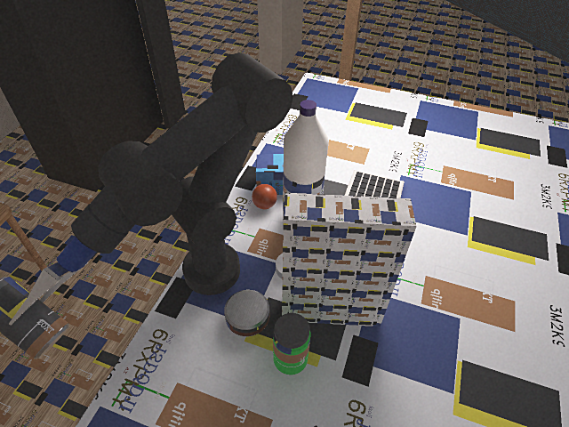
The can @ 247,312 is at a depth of 79 centimetres.
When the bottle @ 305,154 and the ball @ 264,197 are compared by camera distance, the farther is the ball.
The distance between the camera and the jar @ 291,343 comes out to 67 centimetres.
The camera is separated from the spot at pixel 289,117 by 128 centimetres.
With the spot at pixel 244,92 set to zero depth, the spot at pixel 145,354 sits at 16 centimetres.
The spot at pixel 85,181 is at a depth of 225 centimetres.
